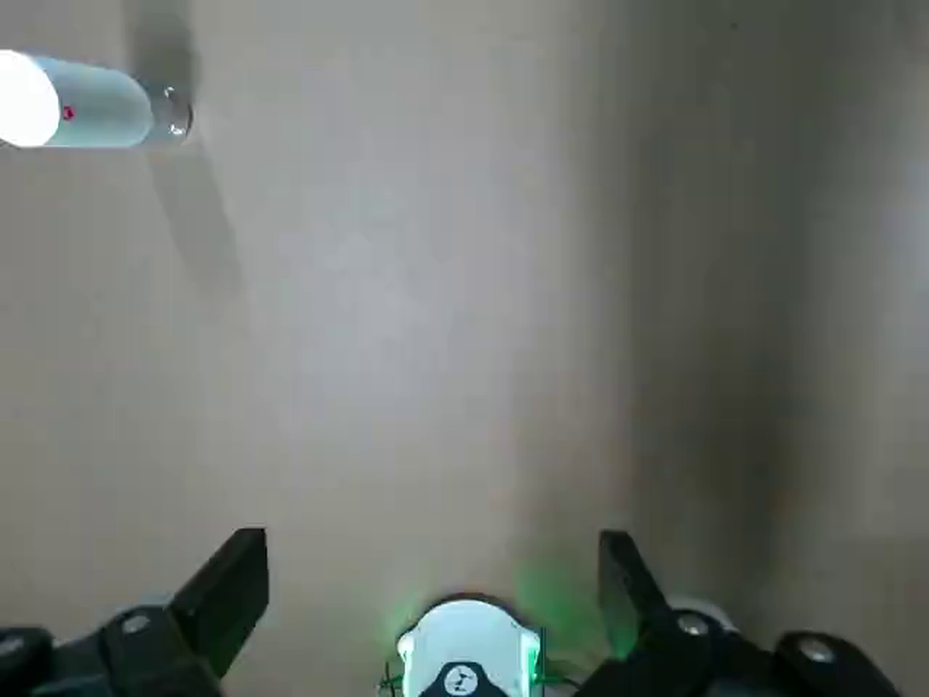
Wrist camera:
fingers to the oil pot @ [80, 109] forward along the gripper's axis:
10.2 in
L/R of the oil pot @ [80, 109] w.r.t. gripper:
left
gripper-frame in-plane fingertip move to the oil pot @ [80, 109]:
10.5 in to the left, 7.6 in up
